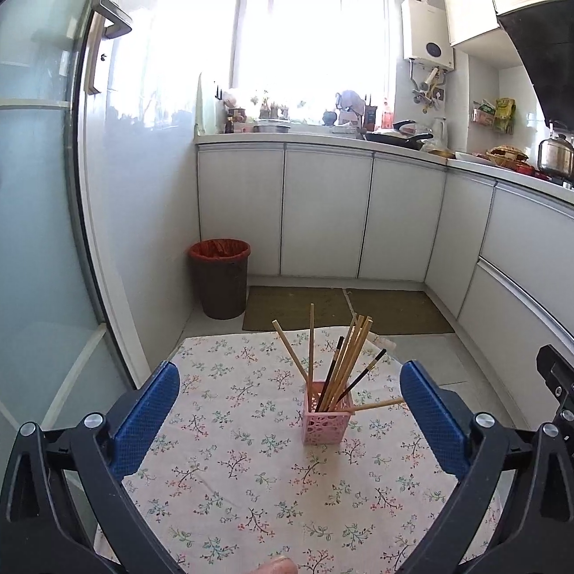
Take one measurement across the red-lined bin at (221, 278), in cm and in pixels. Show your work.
True span ≈ 37.5 cm
Edge pixels: (218, 238), (218, 319)
Span in the image = 319 - 238 = 81 px
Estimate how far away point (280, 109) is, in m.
1.49
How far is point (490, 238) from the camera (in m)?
0.84
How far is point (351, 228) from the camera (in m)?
1.27
